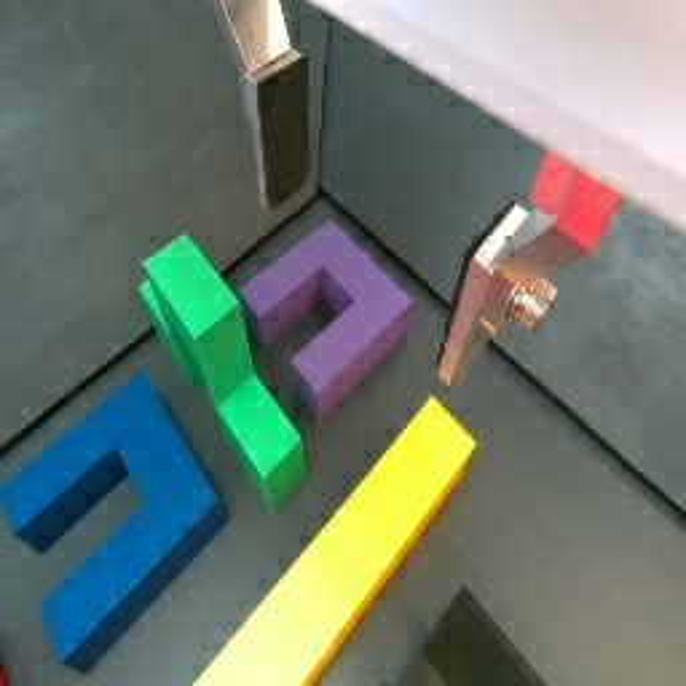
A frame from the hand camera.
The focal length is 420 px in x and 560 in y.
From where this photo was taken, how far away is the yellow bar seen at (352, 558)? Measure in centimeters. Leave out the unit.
23.7
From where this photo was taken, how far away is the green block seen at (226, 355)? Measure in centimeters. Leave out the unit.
25.4
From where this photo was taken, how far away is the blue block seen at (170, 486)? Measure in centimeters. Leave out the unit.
26.3
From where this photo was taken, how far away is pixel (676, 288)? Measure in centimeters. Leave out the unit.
28.2
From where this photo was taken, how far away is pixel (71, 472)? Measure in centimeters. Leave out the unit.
26.7
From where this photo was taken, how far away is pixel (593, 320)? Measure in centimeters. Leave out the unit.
30.7
